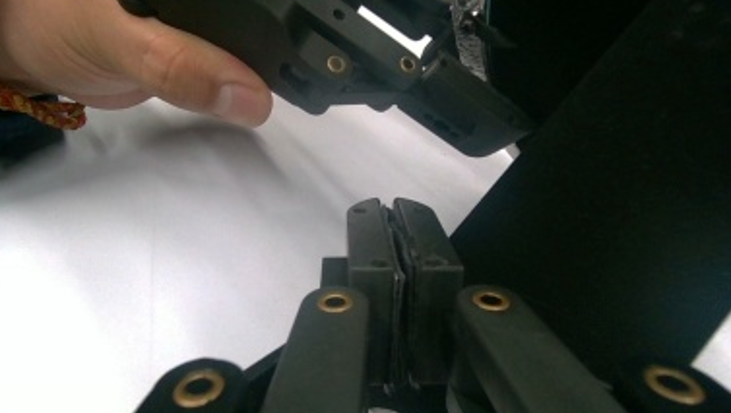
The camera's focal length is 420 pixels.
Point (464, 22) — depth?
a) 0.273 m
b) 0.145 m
b
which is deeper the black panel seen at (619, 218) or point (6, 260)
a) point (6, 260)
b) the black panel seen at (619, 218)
a
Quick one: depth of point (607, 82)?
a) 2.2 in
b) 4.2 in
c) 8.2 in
b
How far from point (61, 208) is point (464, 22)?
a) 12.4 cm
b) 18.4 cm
b
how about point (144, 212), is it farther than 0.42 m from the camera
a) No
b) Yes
a
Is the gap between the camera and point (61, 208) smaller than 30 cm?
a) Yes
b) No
a
